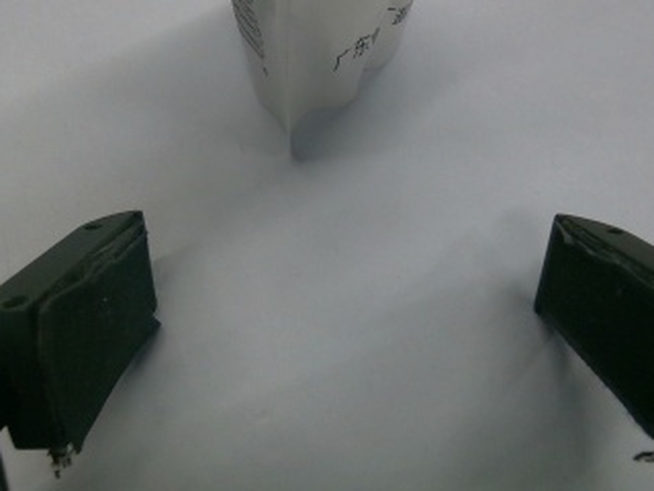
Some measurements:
pixel (381, 103) farther than pixel (338, 287) by - 2.3 centimeters
distance camera to pixel (131, 193) - 11.1 centimeters
distance between pixel (82, 436) and pixel (338, 287) - 5.8 centimeters
farther from camera (pixel (82, 436) vs the pouch at (313, 50)) - the pouch at (313, 50)
estimated depth of pixel (565, 297) - 8.3 centimeters
measured depth of pixel (184, 41) - 13.3 centimeters
pixel (139, 76) z distance from camera - 12.7 centimeters
